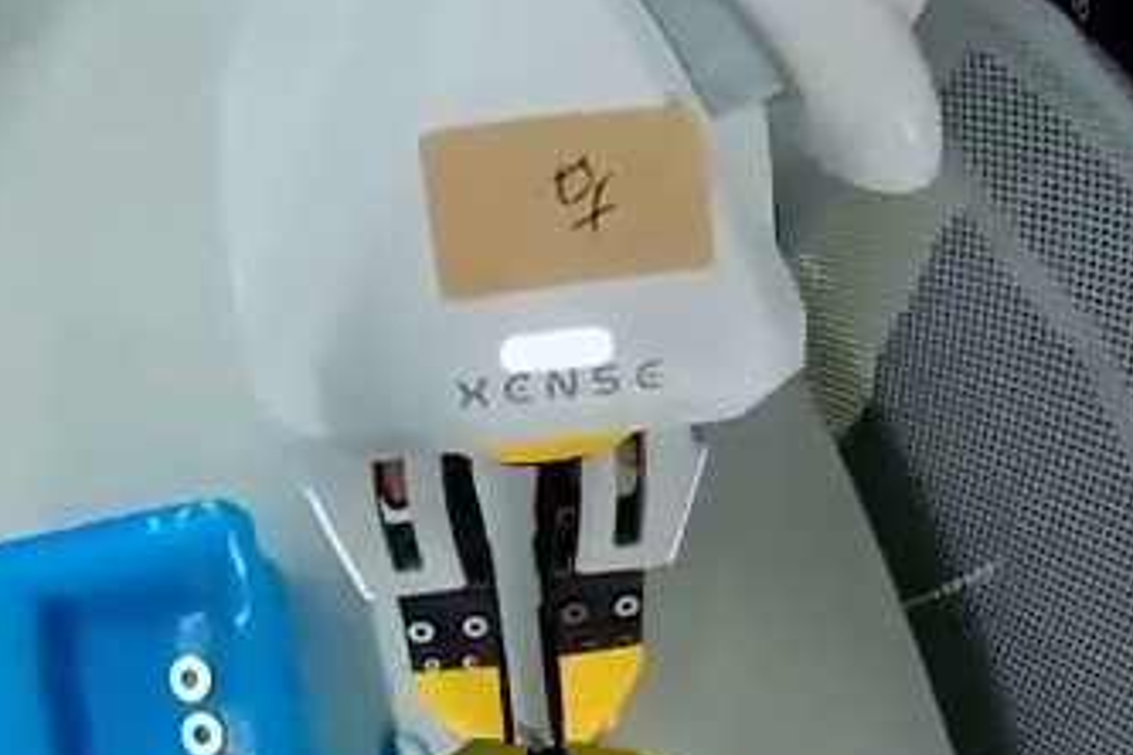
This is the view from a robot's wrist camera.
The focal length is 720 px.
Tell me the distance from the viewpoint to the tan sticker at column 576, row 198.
0.062 m
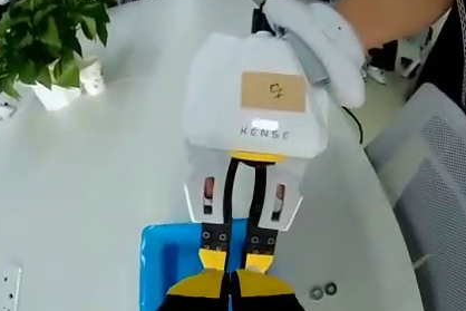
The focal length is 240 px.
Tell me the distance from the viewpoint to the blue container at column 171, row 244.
0.260 m
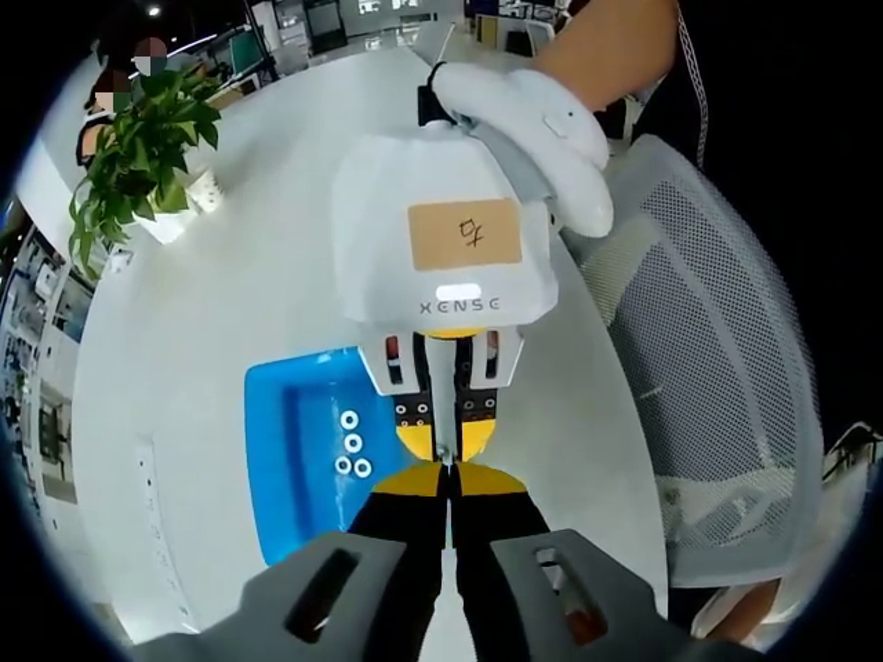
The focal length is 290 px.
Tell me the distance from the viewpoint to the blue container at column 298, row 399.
0.236 m
